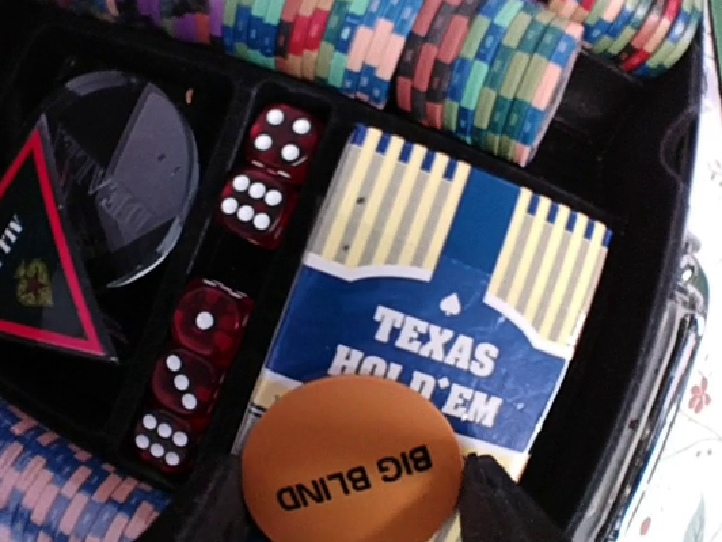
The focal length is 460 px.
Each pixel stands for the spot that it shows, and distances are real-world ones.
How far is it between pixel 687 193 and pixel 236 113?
0.366ft

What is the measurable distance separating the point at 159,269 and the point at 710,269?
17.6cm

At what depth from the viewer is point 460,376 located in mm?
97

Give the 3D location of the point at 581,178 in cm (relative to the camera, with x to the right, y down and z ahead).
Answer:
(6.4, -2.6, 12.3)

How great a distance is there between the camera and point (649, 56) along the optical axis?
100mm

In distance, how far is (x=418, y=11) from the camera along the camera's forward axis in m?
0.08

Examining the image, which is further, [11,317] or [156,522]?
[11,317]

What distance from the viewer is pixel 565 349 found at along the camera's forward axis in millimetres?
98

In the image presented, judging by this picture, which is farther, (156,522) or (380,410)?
(380,410)

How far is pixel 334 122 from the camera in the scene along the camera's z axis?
4.04 inches

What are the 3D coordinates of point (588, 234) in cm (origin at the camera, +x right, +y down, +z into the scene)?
(5.2, -0.8, 9.8)

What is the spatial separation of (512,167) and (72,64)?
0.431 ft

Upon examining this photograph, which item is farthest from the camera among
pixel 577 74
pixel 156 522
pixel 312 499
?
pixel 577 74

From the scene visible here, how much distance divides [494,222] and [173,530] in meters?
0.09

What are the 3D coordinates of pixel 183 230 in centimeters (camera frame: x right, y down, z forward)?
(-4.3, -1.0, 10.6)

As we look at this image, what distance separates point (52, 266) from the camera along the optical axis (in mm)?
95

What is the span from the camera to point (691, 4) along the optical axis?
3.44 inches

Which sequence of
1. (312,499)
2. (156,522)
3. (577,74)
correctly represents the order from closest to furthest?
(156,522)
(312,499)
(577,74)

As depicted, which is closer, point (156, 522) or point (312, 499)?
point (156, 522)

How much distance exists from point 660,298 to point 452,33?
7.3 centimetres

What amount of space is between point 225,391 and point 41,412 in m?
0.05

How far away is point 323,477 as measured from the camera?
9.0 cm

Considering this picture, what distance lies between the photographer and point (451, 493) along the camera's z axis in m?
0.09
